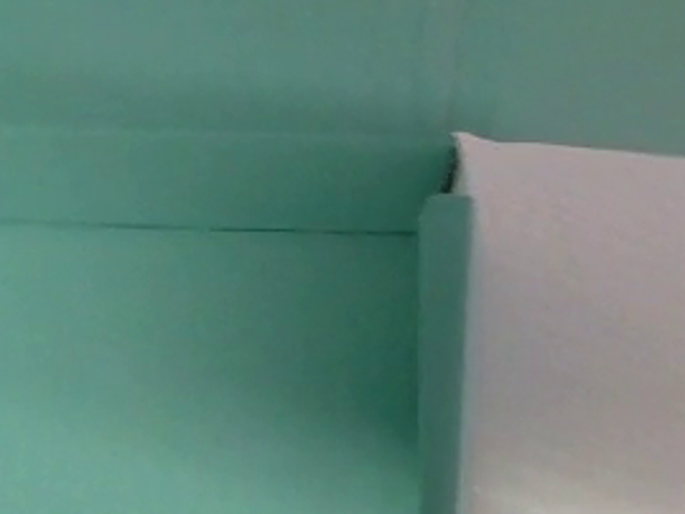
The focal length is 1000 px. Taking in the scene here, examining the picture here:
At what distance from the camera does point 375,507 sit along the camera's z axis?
160mm

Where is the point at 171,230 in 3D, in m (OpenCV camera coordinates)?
(-0.027, -0.004, 0.164)

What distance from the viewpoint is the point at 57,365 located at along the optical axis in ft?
0.541

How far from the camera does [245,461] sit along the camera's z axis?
161mm

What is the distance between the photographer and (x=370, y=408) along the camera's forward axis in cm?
16.2

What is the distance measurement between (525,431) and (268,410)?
42 mm

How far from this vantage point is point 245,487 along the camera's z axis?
16.1 centimetres

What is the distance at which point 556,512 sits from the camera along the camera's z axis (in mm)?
161

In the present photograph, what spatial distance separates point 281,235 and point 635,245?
0.193 ft

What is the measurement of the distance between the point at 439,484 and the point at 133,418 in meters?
0.050

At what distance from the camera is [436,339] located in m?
0.163

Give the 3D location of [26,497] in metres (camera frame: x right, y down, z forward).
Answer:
(-0.050, 0.039, 0.164)

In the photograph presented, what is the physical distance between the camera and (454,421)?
0.162m

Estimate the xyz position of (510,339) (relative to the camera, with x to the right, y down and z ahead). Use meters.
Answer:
(0.028, 0.014, 0.163)

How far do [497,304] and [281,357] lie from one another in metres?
0.036

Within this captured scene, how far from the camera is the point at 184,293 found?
0.164 m
